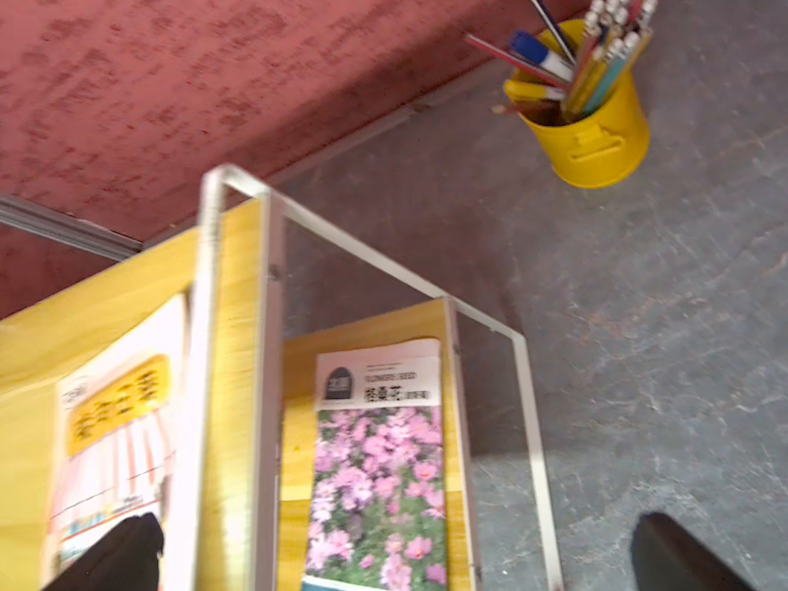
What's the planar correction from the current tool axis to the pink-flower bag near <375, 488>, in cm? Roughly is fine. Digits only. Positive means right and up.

-1, -19

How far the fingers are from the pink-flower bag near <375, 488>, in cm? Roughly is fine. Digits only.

26

